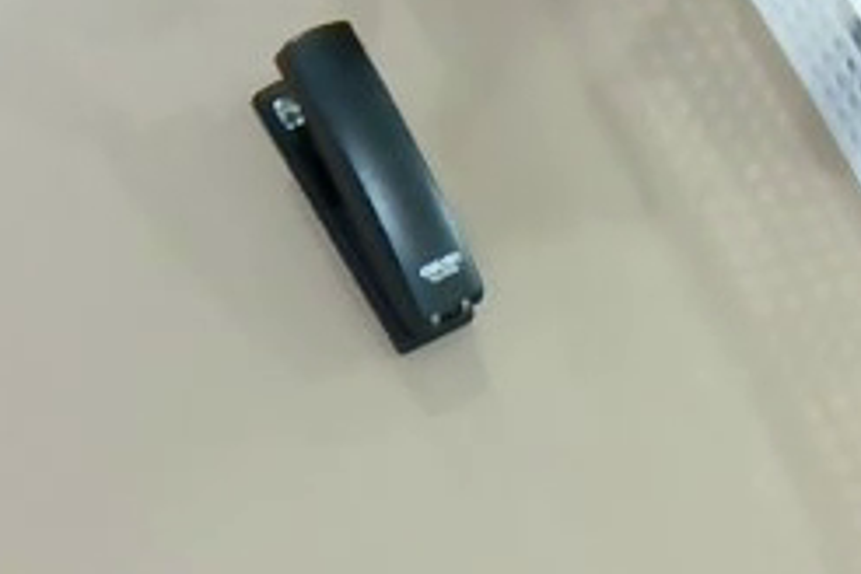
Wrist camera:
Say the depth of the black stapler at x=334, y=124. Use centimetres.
43.7

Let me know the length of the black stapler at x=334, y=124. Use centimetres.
11.8

